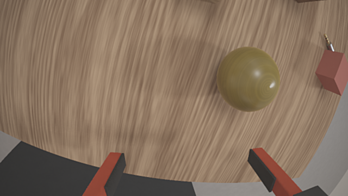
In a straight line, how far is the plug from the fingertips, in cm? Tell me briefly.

19.3 cm away.

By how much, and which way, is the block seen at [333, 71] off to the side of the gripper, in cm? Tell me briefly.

Around 15.2 cm right.

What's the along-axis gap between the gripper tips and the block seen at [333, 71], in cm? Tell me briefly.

1.5 cm more.

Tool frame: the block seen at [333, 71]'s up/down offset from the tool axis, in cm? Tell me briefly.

A correction of 6.8 cm up.

